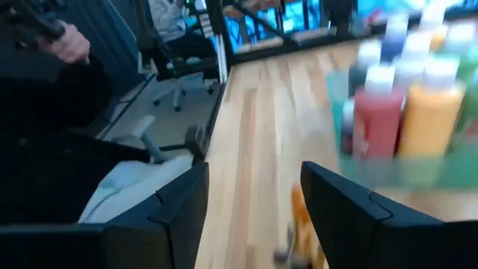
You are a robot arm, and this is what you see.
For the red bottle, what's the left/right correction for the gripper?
14.3cm right, approximately.
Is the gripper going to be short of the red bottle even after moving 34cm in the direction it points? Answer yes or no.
No.
